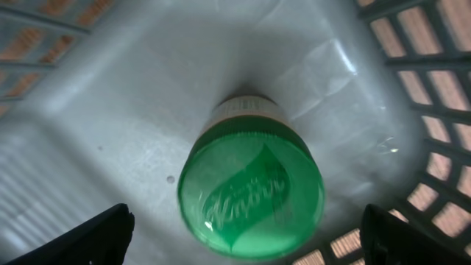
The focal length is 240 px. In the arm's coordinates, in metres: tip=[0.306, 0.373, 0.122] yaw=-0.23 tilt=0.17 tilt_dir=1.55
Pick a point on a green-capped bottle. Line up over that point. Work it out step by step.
Green-capped bottle: pixel (251, 187)
Going straight down, the gripper lands at: (234, 211)
Error right in the picture: about 0.007 m
Error up in the picture: about 0.011 m
Picture right, in the arm's axes = (cos(yaw), sin(yaw)) = (cos(-0.23), sin(-0.23)) = (0.974, -0.228)
Picture up, in the arm's axes = (-sin(yaw), cos(yaw)) = (0.228, 0.974)
Move = error right * picture right + error up * picture up = 0.007 * (0.974, -0.228) + 0.011 * (0.228, 0.974) = (0.009, 0.009) m
New position = tip + move = (0.306, 0.373) + (0.009, 0.009) = (0.315, 0.382) m
Length of the move = sqrt(0.009^2 + 0.009^2) = 0.013 m
Lined up before the move (within 0.02 m)? 0.013 < 0.02, so yes
